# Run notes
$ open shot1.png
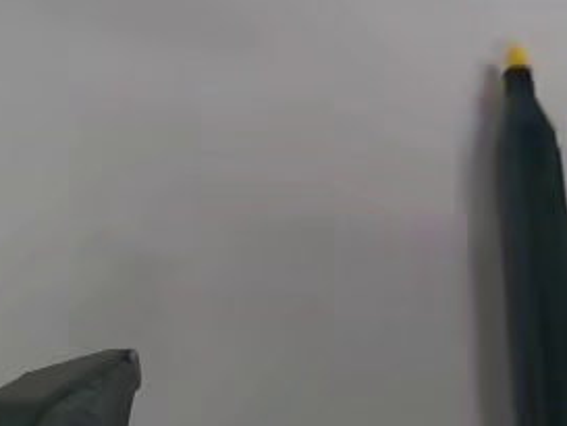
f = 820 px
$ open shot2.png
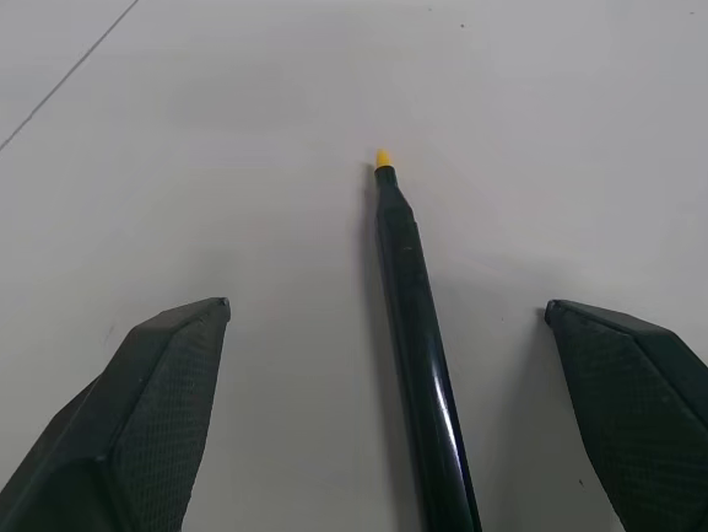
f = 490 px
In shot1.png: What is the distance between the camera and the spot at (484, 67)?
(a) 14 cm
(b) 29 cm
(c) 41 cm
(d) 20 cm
a
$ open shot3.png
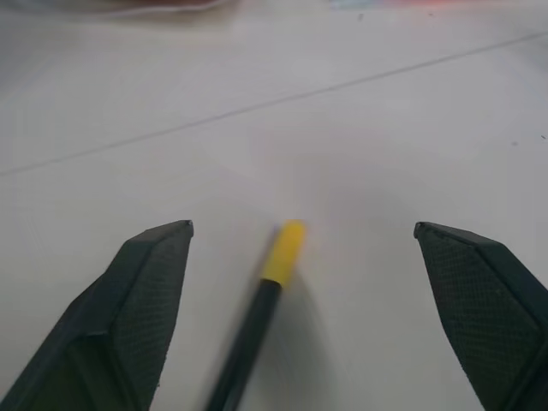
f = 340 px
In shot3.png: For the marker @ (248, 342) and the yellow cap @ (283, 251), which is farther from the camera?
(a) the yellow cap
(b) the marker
a
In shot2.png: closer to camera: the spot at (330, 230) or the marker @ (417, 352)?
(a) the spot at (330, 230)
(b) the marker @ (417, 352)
b
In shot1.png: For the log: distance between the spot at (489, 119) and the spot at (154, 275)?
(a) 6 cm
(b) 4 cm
a
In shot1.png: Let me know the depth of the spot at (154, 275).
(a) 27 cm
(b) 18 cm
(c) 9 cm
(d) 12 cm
d
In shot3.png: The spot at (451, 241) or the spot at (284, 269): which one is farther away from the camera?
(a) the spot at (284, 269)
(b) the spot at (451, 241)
a
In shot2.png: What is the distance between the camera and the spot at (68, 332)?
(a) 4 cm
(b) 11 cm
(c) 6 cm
b
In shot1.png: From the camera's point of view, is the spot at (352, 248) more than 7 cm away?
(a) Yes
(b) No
a
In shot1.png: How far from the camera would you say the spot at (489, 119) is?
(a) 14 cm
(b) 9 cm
a
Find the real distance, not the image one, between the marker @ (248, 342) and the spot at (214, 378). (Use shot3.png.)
2 cm
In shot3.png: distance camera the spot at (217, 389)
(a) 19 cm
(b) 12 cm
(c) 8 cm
b
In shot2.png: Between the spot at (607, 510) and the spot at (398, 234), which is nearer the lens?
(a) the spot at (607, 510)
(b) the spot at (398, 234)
a
